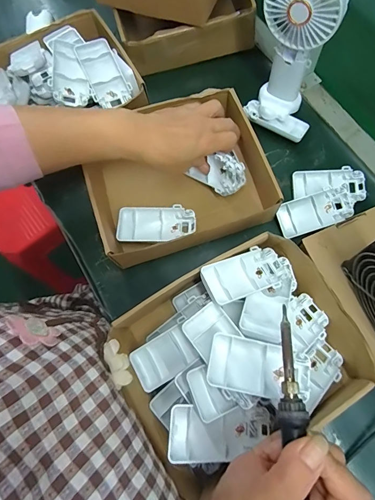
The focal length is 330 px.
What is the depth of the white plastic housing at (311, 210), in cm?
43.4
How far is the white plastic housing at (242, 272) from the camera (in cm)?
35.8
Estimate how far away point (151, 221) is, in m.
0.409
